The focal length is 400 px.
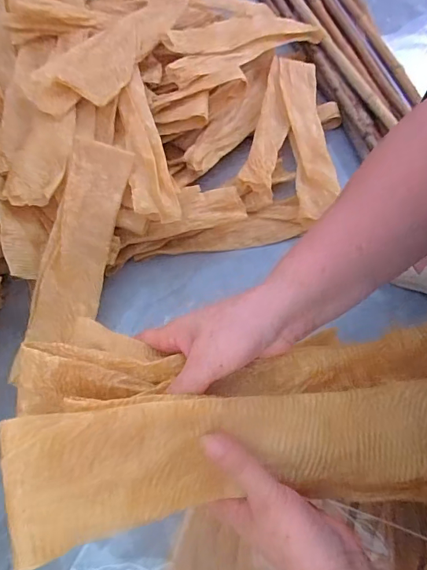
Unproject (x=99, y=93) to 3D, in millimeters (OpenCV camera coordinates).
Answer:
(-176, -291, 698)

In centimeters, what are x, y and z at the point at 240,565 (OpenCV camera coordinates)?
(3.1, 31.2, 40.3)

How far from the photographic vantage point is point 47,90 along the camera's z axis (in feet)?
2.230

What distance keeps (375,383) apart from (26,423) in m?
0.263

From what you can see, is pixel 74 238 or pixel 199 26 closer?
pixel 74 238

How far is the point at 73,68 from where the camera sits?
0.698m

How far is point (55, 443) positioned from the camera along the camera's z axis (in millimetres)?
216

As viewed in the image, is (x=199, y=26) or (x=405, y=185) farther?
(x=199, y=26)

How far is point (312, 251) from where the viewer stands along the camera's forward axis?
0.945ft

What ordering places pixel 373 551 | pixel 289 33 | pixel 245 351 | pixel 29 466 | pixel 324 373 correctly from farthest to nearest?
pixel 289 33
pixel 373 551
pixel 324 373
pixel 245 351
pixel 29 466

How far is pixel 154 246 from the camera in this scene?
682 mm

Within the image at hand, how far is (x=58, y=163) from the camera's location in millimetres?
638

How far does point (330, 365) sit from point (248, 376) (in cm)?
6.6

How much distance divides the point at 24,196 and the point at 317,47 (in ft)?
2.277

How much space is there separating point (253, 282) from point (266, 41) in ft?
1.610

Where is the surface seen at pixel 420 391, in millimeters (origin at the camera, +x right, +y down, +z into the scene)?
(162, 85, 297)

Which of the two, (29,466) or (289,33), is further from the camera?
(289,33)

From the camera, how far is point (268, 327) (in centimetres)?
27.4

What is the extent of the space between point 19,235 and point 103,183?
5.43 inches

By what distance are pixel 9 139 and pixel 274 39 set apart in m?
0.545

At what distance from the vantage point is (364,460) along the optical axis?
0.924ft

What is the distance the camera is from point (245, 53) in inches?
32.33

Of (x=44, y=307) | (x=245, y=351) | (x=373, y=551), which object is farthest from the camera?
(x=44, y=307)
